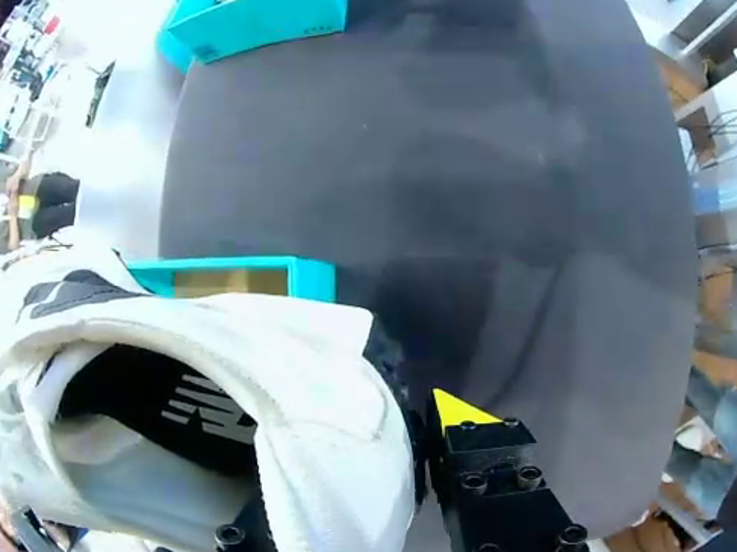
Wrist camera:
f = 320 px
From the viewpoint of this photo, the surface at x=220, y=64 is 48 cm away.
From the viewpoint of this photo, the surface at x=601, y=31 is 36 cm away.
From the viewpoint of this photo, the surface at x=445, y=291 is 42 cm away.
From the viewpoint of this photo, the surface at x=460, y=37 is 41 cm away.
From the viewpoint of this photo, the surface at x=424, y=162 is 42 cm away.
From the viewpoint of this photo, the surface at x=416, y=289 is 43 cm away.
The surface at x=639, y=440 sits 37 cm from the camera.
